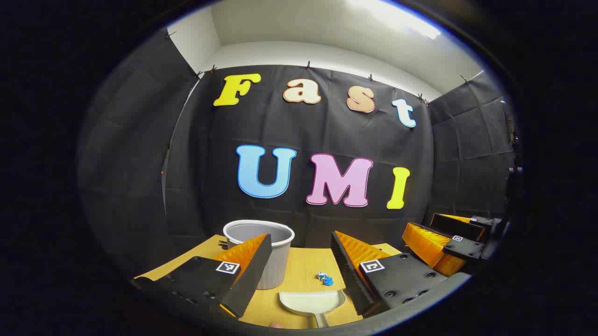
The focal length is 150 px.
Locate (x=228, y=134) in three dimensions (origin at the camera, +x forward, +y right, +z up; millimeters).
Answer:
(762, -399, 237)

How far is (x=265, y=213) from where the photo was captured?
73.3cm

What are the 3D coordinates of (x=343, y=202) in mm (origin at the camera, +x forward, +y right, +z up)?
(736, 233, -189)

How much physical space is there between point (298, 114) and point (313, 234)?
74.4 cm

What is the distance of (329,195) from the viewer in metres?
0.737

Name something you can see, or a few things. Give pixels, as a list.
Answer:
- grey garbage bin [278, 262]
- white dustpan [312, 301]
- wooden desktop [303, 266]

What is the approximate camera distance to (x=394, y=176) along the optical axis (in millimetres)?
744

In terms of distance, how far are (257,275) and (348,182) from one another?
71.8cm

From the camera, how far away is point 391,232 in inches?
28.38

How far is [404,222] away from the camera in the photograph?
71.5 centimetres

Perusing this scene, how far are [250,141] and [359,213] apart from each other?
2.427 feet

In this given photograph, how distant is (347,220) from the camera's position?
28.75 inches

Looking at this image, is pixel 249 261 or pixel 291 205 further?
pixel 291 205

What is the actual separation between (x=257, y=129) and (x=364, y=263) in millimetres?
814

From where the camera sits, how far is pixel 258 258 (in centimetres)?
9.3

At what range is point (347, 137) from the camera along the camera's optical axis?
76.1 centimetres

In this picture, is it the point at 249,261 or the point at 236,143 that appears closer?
the point at 249,261
